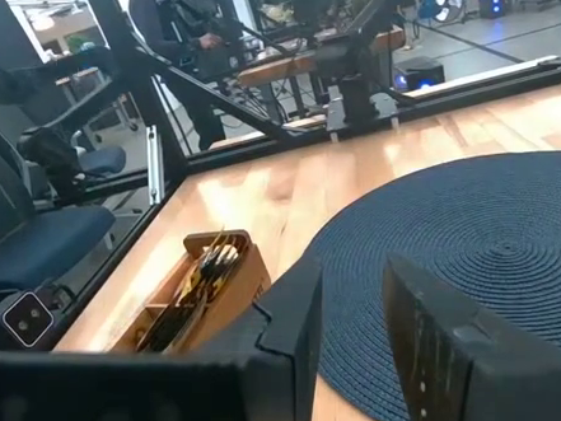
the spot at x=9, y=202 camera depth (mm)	1920
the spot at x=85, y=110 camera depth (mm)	758
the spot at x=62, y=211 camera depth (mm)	1936
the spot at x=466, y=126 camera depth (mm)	600
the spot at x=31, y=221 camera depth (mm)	1946
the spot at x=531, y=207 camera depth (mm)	373
